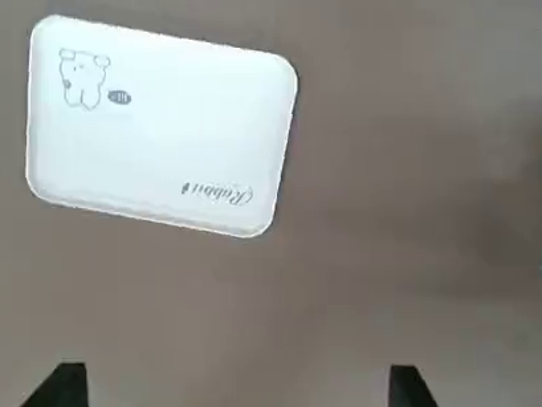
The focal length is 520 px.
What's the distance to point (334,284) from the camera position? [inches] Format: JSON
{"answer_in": 26.1}

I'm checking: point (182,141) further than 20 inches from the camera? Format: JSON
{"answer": true}

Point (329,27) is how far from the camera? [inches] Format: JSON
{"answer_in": 22.6}

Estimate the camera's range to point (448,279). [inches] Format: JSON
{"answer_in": 25.8}

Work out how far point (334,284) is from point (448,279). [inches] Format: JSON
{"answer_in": 5.7}

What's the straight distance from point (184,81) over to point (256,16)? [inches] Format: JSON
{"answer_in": 4.3}

